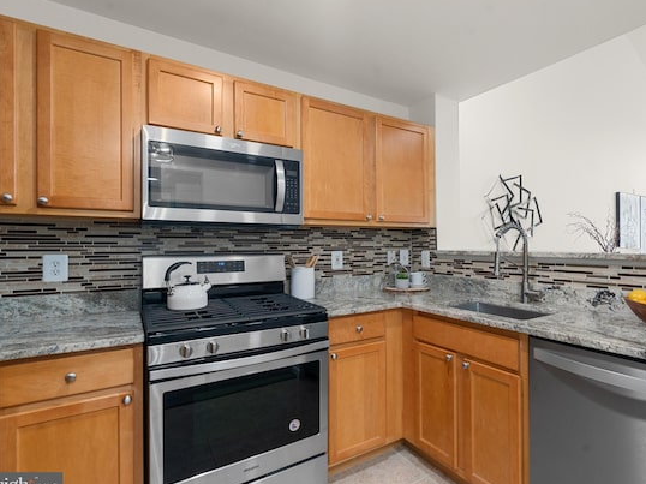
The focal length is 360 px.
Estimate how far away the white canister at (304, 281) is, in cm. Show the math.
Edge pixels: (303, 265), (303, 300)
Real size ≈ 20.4 cm
Size in the image = 300 - 265 = 35 px
Distance from the camera = focal length * real size / size in the image = 360 * 20.4 / 35 = 209.8 cm
